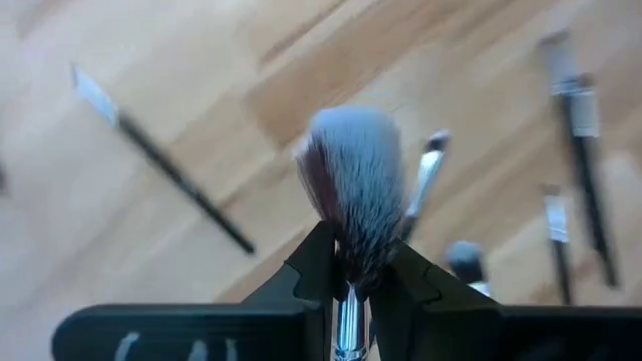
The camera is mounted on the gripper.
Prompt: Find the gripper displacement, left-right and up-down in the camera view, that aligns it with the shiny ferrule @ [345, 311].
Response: 4 mm to the left; 6 mm down

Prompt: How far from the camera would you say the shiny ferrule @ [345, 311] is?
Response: 86 mm

